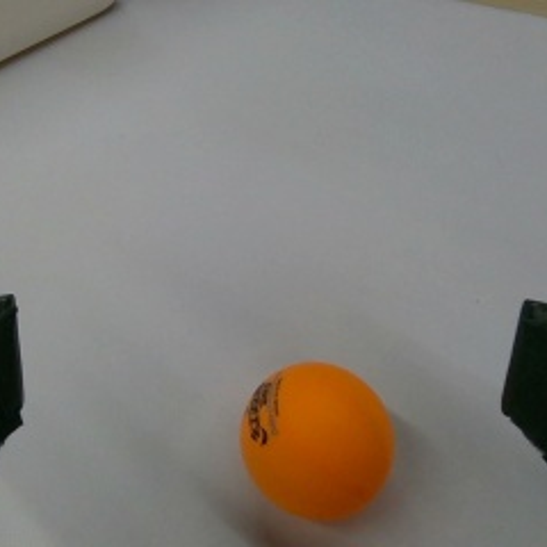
Estimate how far from the lens the orange ball is. Measure in cm. Tell me briefly.
=> Roughly 11.7cm.
Quick check: the orange ball wider than 2cm? True or false?
=> True
